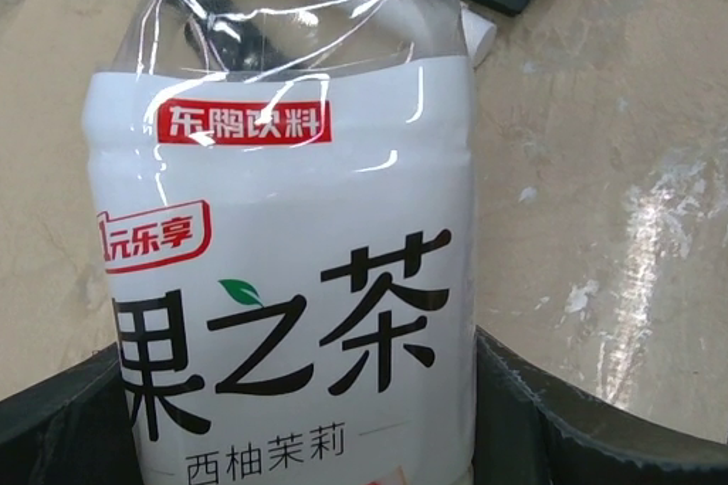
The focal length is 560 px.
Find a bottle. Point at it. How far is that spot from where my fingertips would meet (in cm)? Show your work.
Where the fingertips would meet: pixel (313, 330), depth ≈ 14.8 cm
Bottle: pixel (280, 114), depth ≈ 8.4 cm
Forward = object depth - fingertip depth = 8.4 - 14.8 = -6.4 cm
Right of the fingertips ≈ -0.1 cm
Down from the fingertips ≈ -4.3 cm
Distance = sqrt(forward^2 + right^2 + down^2) = sqrt((-6.4)^2 + (-0.1)^2 + (-4.3)^2) = 7.7 cm
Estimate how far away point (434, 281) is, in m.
0.092
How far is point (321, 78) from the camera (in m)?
0.085
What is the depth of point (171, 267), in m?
0.087
